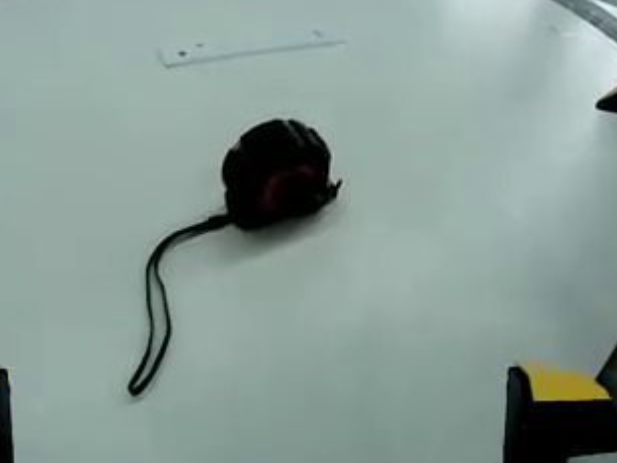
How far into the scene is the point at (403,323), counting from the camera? It's roughly 330 millimeters from the lens.
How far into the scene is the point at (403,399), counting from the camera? It's roughly 289 millimeters from the lens.
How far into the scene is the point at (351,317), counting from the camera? It's roughly 326 millimeters from the lens.
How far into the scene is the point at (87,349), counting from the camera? It's roughly 261 millimeters from the lens.
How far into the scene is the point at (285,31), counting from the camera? It's roughly 620 millimeters from the lens.
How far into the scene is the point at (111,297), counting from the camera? It's roughly 291 millimeters from the lens.
